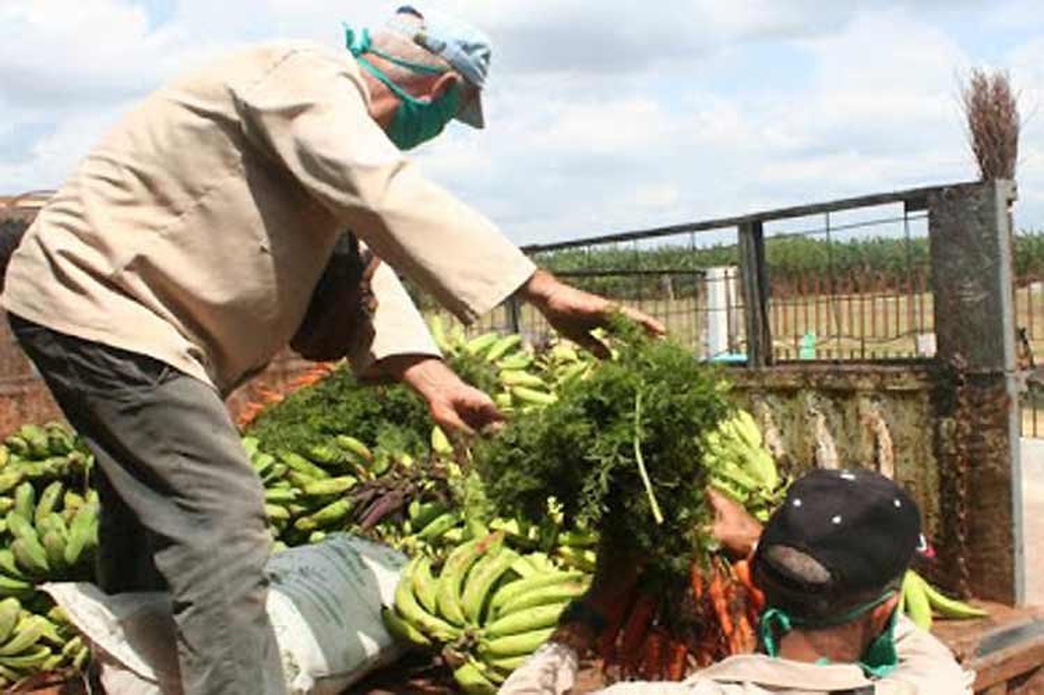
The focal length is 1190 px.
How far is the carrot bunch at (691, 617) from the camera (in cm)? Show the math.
Endpoints: (596, 656), (761, 593)
True size ≈ 37.2 cm
Size in pixels = √((761 - 596)² + (656 - 593)²) = 177 px
Depth = focal length · true size / size in pixels = 1190 · 37.2 / 177 = 250.1 cm
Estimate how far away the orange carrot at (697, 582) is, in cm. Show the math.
Endpoints: (699, 564), (695, 600)
True size ≈ 7.4 cm
Size in pixels = √((699 - 695)² + (600 - 564)²) = 36 px
Depth = focal length · true size / size in pixels = 1190 · 7.4 / 36 = 244.6 cm
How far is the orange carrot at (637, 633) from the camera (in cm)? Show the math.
Endpoints: (639, 594), (638, 672)
True size ≈ 16.1 cm
Size in pixels = √((639 - 638)² + (672 - 594)²) = 78 px
Depth = focal length · true size / size in pixels = 1190 · 16.1 / 78 = 245.6 cm
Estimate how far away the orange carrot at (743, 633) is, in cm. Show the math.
Endpoints: (752, 611), (750, 653)
True size ≈ 9.2 cm
Size in pixels = √((752 - 750)² + (653 - 611)²) = 42 px
Depth = focal length · true size / size in pixels = 1190 · 9.2 / 42 = 260.7 cm
